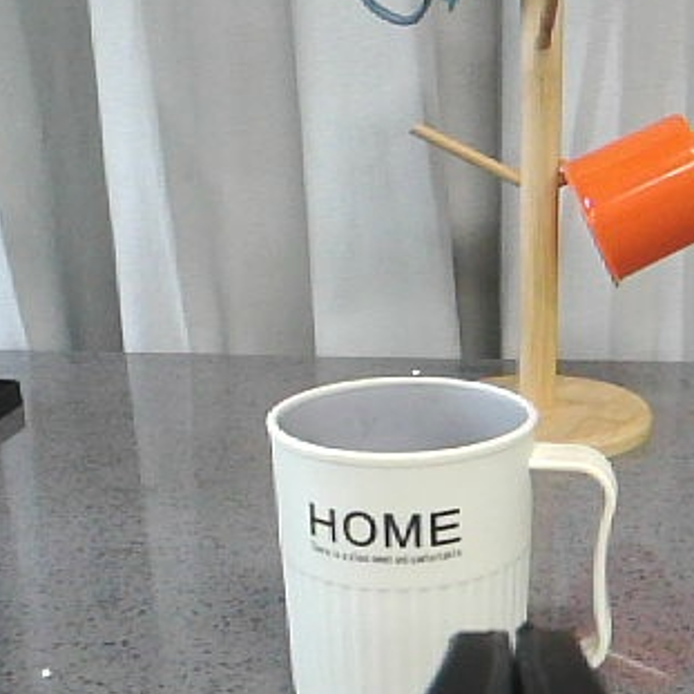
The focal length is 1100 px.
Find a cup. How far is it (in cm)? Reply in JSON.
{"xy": [646, 190], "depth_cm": 55.9}
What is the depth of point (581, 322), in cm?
75.9
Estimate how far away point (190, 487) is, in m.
0.540
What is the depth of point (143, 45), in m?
0.703
